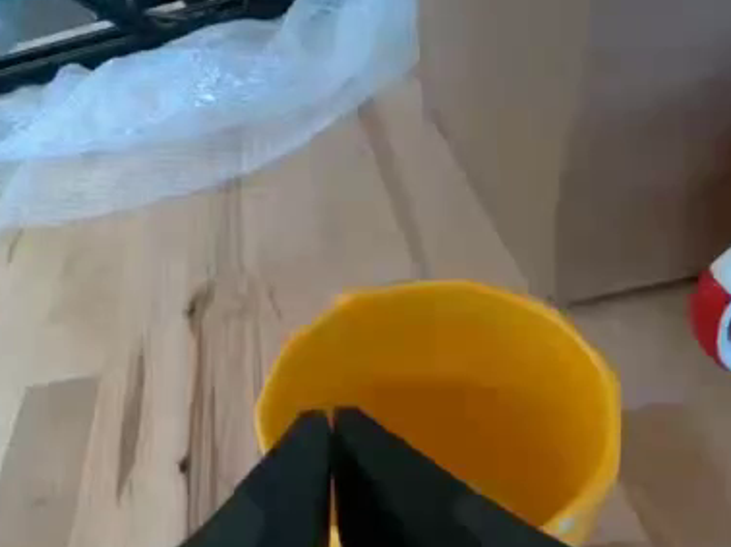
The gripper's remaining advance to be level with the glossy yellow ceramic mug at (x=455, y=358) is 8cm.
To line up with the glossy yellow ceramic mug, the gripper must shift right.
